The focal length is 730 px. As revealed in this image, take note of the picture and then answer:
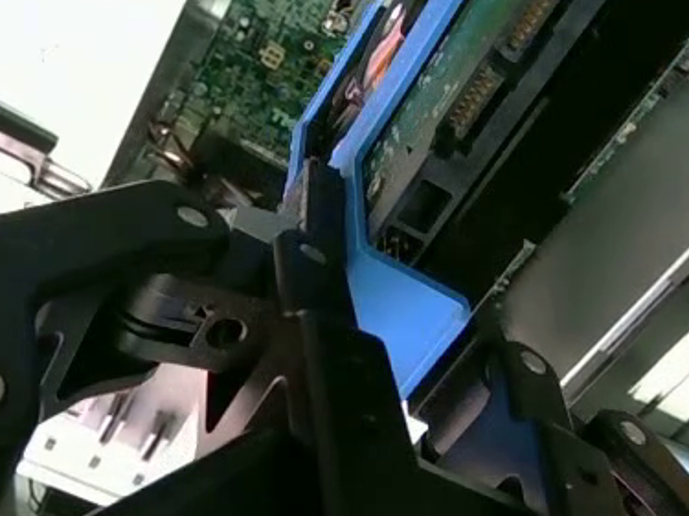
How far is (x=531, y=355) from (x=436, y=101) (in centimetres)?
5.1

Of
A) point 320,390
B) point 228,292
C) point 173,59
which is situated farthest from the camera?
point 173,59

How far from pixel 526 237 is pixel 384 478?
75 mm

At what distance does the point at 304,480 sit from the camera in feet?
0.248

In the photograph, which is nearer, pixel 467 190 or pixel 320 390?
pixel 320 390

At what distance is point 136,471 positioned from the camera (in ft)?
2.005

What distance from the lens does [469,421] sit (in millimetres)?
124

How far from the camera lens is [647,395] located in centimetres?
56.6

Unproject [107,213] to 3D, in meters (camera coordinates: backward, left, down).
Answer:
(-0.099, 0.032, -0.006)

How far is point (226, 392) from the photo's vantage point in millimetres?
108

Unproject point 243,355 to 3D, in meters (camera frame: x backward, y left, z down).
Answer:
(-0.109, 0.015, 0.015)

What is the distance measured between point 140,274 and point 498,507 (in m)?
0.055

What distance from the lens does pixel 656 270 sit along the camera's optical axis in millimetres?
331

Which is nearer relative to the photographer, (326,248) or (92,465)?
(326,248)

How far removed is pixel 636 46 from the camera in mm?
123

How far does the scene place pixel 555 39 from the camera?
124 millimetres

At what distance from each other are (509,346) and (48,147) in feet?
0.790

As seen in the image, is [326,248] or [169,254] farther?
[326,248]

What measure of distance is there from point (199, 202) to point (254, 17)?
33.1 centimetres

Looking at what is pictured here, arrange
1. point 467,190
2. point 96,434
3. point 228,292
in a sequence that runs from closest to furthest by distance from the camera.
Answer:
point 228,292 < point 467,190 < point 96,434

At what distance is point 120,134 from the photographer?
0.304 m

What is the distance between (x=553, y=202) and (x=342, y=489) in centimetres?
8.2

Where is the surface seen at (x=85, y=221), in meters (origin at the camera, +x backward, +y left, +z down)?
(-0.095, 0.034, -0.005)
